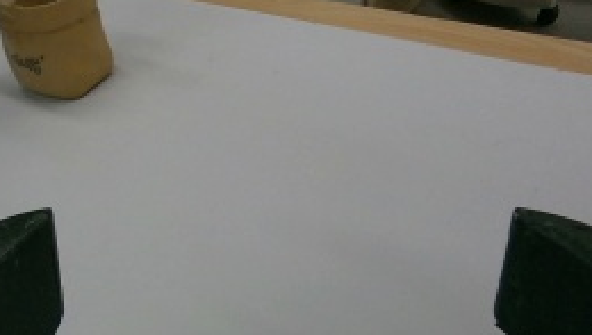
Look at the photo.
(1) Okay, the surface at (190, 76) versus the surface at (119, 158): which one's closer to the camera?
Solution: The nearer one is the surface at (119, 158).
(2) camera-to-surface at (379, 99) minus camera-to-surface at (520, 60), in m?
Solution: Looks like -0.072 m.
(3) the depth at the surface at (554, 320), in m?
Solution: About 0.088 m.
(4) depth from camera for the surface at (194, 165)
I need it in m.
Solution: It's 0.312 m away.
